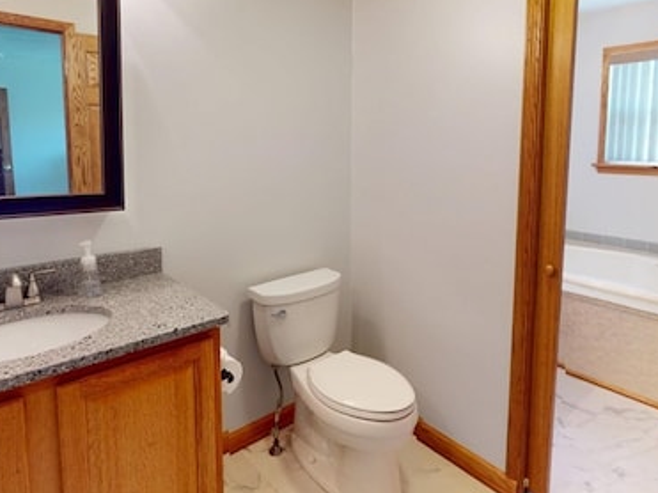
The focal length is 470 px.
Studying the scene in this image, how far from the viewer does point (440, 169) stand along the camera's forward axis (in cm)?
191

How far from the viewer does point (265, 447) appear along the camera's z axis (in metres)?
2.23

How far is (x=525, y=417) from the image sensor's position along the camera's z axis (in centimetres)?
186

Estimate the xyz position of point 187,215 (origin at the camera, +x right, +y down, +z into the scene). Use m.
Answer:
(-0.54, -0.13, 1.84)

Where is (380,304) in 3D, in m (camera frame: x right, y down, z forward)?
(0.25, 0.26, 2.33)

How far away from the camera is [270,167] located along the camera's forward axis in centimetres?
202

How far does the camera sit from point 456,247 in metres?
1.93

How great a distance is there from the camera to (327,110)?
215cm

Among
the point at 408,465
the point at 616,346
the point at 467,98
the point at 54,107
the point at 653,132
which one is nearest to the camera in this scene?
the point at 54,107

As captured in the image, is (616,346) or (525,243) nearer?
(525,243)

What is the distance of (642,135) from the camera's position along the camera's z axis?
10.6ft

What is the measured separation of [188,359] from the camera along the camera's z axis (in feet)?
4.50

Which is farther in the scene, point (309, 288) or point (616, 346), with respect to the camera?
point (616, 346)

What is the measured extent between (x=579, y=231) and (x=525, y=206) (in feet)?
7.75

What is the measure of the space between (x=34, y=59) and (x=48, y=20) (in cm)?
13

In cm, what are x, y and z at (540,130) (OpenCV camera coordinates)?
(74, -41, 159)

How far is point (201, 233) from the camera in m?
1.89

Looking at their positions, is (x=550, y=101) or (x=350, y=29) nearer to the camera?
(x=550, y=101)

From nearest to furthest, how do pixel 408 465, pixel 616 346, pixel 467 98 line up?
pixel 467 98 → pixel 408 465 → pixel 616 346

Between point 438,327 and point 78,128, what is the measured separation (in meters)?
1.58

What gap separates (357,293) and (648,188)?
2.33 m

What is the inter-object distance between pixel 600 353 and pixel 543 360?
3.60 feet

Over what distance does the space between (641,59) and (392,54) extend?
2283mm
